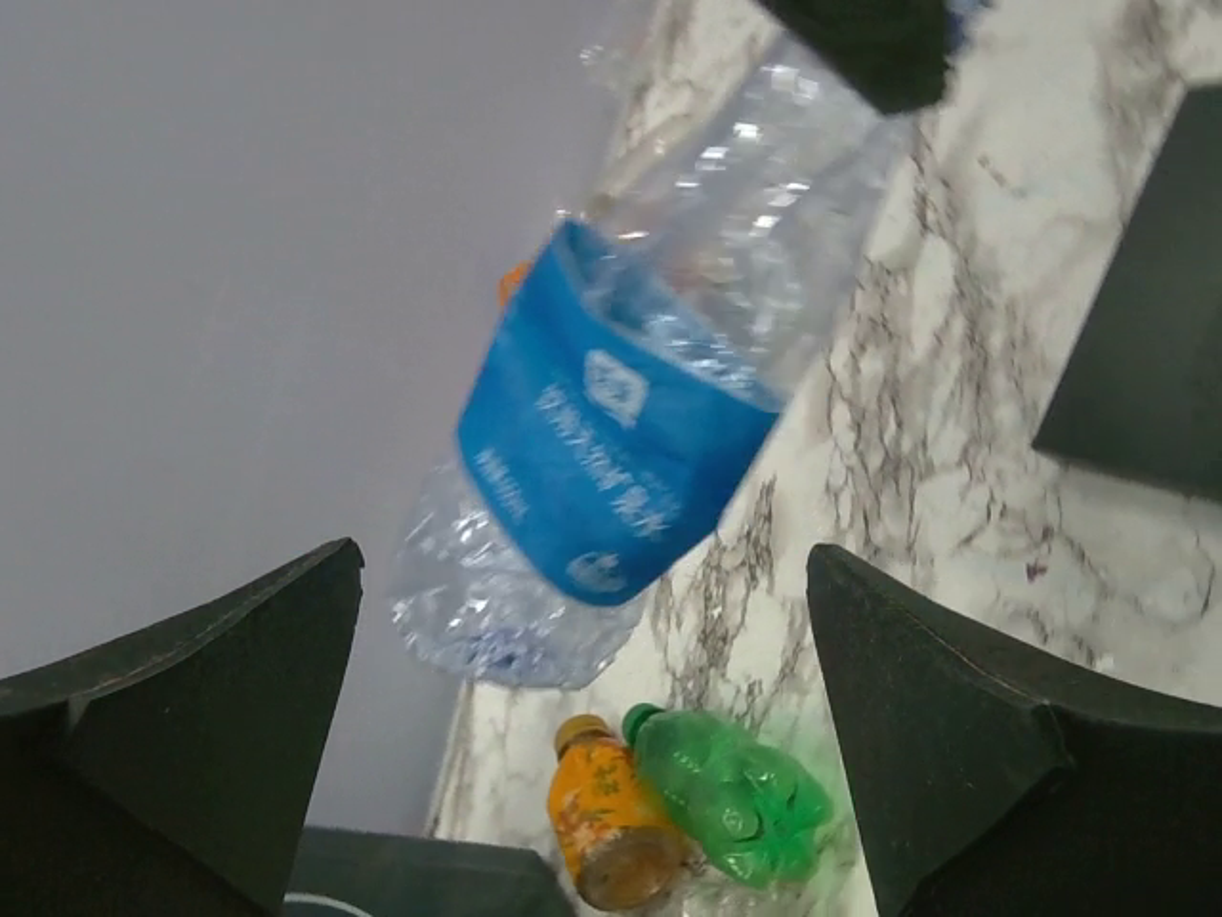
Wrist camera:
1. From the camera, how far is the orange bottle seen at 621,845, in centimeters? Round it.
41 cm
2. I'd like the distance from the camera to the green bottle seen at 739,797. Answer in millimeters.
335 mm
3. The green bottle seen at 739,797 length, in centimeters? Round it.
12 cm
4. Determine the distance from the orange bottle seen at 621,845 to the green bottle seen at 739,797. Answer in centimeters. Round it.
11 cm
